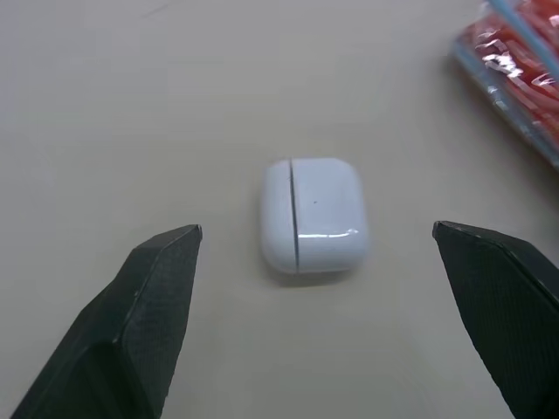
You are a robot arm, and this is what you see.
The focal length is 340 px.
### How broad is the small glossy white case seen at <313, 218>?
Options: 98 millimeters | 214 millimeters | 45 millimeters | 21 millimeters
45 millimeters

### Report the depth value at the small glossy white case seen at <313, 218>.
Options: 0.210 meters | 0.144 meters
0.144 meters

